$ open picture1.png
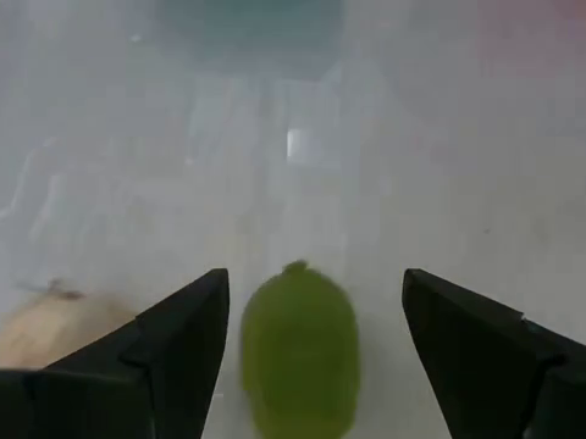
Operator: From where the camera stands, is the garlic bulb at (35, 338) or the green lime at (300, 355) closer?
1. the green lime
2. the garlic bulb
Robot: 2. the garlic bulb
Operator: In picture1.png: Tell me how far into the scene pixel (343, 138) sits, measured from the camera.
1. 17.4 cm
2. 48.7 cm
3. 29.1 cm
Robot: 1. 17.4 cm
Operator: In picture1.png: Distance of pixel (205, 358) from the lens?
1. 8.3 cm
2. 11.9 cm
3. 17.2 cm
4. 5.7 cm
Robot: 1. 8.3 cm
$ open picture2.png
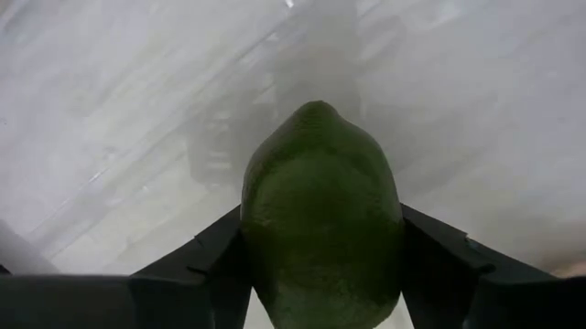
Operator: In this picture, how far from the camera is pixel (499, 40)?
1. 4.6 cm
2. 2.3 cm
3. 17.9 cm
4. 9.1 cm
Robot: 4. 9.1 cm
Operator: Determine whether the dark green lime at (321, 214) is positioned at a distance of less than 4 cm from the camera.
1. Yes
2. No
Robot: 2. No
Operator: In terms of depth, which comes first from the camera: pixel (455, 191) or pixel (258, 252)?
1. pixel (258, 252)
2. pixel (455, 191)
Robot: 1. pixel (258, 252)
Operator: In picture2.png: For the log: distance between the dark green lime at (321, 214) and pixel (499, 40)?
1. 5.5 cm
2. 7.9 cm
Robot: 2. 7.9 cm
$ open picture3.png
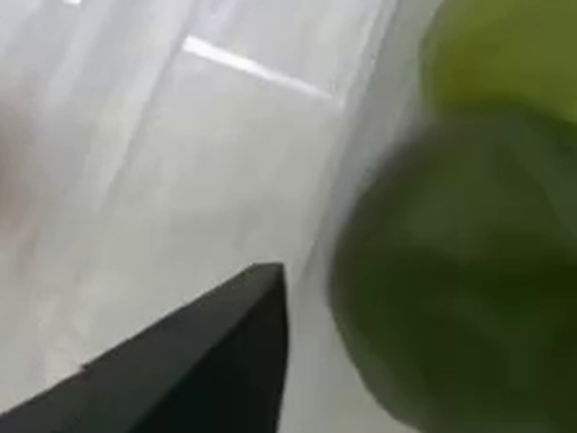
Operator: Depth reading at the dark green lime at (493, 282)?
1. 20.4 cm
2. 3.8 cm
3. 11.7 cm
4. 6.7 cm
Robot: 3. 11.7 cm
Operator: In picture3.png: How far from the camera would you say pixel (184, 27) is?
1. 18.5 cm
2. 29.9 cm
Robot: 1. 18.5 cm
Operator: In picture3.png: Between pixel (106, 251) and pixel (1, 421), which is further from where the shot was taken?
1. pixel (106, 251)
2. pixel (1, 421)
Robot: 1. pixel (106, 251)
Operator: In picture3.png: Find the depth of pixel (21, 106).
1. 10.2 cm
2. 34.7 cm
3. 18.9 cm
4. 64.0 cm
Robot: 3. 18.9 cm
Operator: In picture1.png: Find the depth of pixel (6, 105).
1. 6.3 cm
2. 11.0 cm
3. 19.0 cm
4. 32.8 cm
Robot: 3. 19.0 cm
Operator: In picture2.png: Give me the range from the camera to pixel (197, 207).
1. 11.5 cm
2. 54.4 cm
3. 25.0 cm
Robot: 1. 11.5 cm
